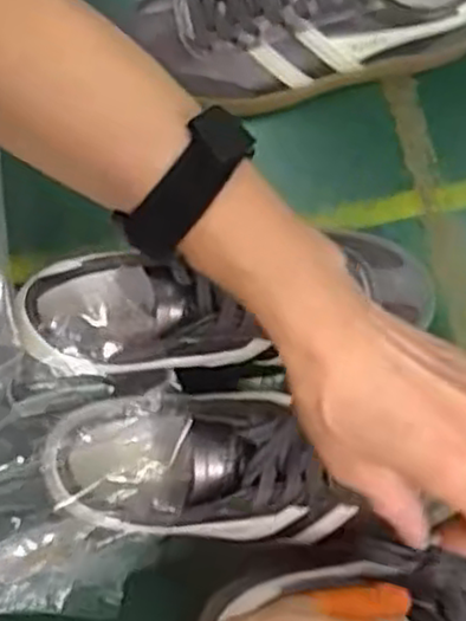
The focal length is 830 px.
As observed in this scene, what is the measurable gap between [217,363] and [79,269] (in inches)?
3.82

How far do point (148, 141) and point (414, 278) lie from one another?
271 mm

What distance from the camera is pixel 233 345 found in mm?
474

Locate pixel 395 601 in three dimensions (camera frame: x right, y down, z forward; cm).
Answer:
(7.7, 13.8, 42.2)

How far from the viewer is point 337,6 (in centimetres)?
51.4

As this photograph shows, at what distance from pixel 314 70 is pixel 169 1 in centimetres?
10.8

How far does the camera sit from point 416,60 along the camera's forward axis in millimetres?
571

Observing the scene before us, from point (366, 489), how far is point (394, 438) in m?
0.036

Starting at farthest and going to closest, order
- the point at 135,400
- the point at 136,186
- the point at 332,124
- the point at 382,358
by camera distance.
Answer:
the point at 332,124
the point at 135,400
the point at 382,358
the point at 136,186

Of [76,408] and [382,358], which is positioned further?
[76,408]

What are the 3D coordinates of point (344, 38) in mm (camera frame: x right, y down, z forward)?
(74, -178, 531)

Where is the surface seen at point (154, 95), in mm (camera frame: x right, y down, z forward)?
(-30, -82, 307)

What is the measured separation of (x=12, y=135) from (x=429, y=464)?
0.688ft

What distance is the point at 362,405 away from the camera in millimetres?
341

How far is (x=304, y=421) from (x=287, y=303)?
0.055 meters

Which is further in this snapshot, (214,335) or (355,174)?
(355,174)

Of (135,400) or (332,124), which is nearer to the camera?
(135,400)

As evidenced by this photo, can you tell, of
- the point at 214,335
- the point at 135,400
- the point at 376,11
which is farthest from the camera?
the point at 376,11

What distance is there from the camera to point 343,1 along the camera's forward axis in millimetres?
512

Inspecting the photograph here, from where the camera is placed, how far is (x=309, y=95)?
0.572 metres

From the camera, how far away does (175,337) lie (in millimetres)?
452

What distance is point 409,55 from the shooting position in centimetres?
56.3

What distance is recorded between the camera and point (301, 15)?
0.516 m
